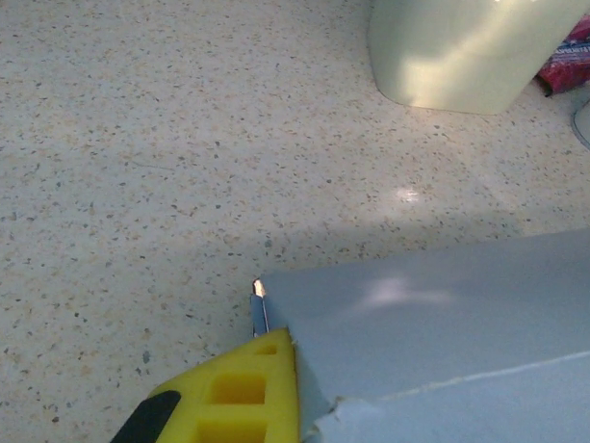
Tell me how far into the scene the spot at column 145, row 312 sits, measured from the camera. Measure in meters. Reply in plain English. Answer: The spot at column 145, row 312 appears at a camera distance of 0.187 meters.
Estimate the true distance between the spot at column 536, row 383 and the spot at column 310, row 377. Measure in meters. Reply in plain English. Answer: The direct distance between the spot at column 536, row 383 and the spot at column 310, row 377 works out to 0.037 meters.
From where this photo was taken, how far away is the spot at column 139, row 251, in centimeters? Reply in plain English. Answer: The spot at column 139, row 251 sits 20.4 centimeters from the camera.
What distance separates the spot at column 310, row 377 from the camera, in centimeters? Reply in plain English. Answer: In this image, the depth of the spot at column 310, row 377 is roughly 6.8 centimeters.
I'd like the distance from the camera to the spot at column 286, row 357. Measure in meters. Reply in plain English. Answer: The camera sees the spot at column 286, row 357 at a depth of 0.076 meters.
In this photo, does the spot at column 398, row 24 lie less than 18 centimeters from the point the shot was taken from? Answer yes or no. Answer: no
